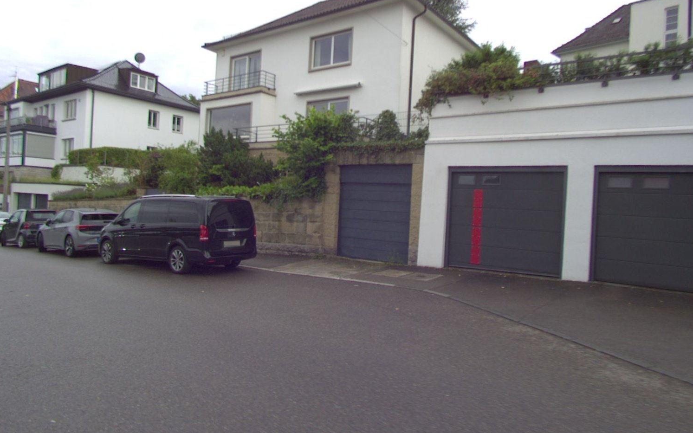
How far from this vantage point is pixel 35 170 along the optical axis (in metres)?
38.1

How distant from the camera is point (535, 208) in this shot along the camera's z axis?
10.7m

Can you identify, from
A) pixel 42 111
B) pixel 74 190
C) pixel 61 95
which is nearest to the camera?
pixel 74 190

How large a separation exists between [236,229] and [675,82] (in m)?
9.83

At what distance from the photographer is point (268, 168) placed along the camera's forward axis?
18828 millimetres

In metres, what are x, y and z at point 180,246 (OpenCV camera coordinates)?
(-4.05, 0.71, 11.16)

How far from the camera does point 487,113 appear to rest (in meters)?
11.3

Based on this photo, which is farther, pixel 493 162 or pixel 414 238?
pixel 414 238

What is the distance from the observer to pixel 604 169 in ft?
32.1

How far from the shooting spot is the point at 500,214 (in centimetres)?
1113

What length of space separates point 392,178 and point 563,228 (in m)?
4.49

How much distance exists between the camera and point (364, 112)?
20.4m

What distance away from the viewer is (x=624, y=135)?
9567mm

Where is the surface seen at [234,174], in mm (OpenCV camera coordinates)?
(-4514, -1649, 18353)

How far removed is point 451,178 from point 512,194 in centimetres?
152

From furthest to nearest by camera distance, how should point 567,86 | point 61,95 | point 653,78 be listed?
point 61,95
point 567,86
point 653,78

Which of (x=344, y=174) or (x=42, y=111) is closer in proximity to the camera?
(x=344, y=174)

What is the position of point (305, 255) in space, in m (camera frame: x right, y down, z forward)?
(-1.29, 1.19, 14.42)

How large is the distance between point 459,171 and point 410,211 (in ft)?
5.99

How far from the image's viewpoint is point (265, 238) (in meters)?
15.4

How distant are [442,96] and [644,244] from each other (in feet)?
18.3

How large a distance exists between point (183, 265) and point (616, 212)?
31.5 ft

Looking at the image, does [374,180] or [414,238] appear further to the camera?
[374,180]
